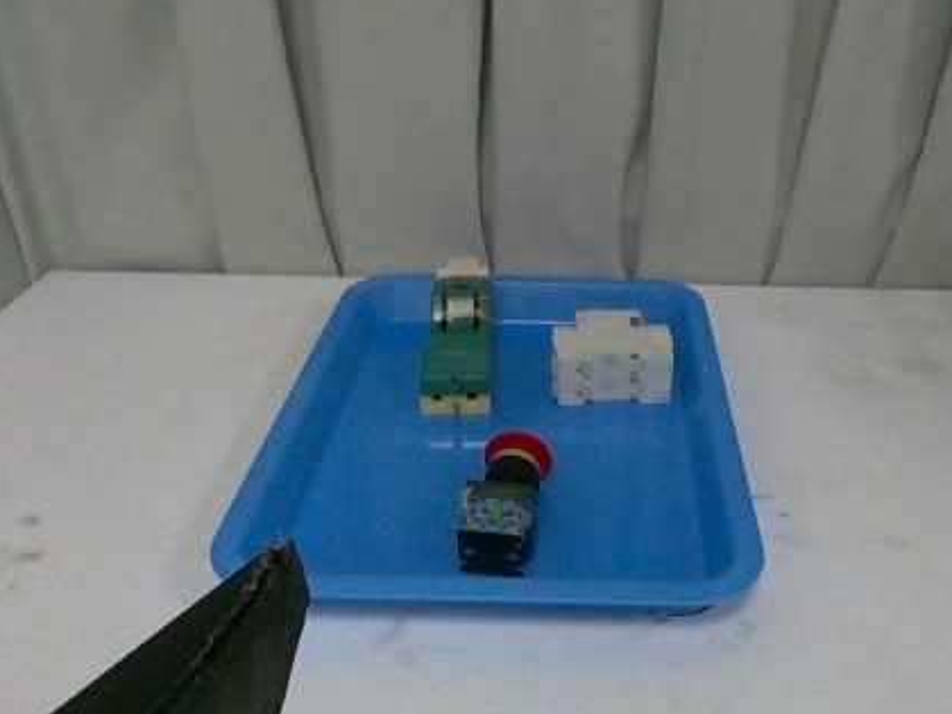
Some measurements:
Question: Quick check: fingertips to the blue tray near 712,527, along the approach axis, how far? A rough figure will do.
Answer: 30 cm

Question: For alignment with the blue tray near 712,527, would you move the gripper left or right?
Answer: right

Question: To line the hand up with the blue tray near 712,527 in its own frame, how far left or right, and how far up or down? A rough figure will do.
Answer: right: 7 cm, down: 25 cm

